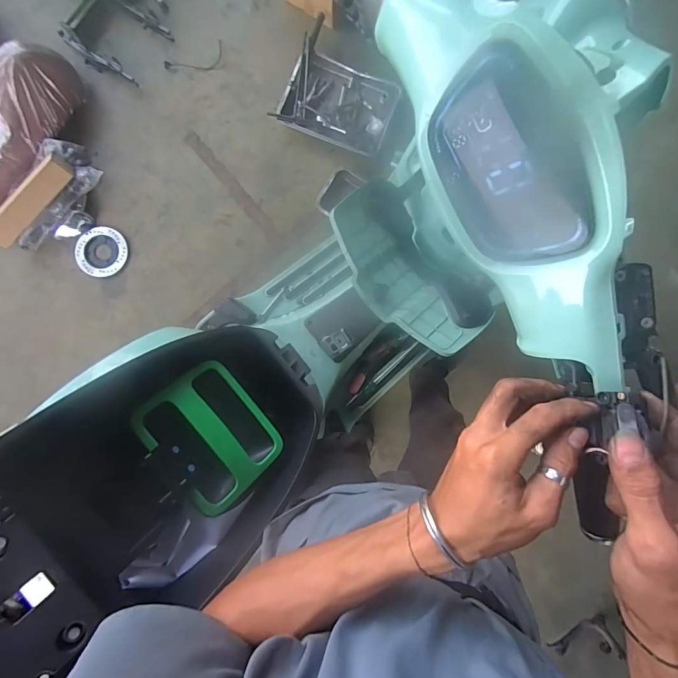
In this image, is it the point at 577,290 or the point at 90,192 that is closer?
the point at 577,290

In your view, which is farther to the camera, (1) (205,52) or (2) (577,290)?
(1) (205,52)

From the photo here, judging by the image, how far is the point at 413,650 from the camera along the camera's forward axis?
0.908 ft

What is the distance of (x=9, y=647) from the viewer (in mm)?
346

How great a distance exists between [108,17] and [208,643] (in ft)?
5.925

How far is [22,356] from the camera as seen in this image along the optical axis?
1313 millimetres

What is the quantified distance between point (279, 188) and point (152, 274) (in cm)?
53.6

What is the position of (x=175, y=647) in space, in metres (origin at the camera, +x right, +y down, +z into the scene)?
(-0.118, 0.223, 0.287)

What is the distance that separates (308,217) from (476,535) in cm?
126.3

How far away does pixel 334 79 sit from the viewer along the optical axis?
1.343 m

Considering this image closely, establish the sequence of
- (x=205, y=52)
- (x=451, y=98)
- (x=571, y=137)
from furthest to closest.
(x=205, y=52)
(x=451, y=98)
(x=571, y=137)

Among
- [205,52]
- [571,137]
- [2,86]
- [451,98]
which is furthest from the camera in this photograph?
[205,52]

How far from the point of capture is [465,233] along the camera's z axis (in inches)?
11.42

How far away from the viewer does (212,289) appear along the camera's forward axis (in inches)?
51.66

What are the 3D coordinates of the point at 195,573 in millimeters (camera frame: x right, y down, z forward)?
(-191, 312, 524)

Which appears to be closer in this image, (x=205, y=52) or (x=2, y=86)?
(x=2, y=86)

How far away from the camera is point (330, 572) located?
0.320m

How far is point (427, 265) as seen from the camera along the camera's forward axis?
784 mm

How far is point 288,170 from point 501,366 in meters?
1.011

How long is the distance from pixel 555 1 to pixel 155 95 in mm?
1302

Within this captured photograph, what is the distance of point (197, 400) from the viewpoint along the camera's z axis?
52.9 cm

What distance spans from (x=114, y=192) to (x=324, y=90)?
0.829 m

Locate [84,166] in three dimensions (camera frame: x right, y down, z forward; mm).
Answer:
(-860, -589, 1268)
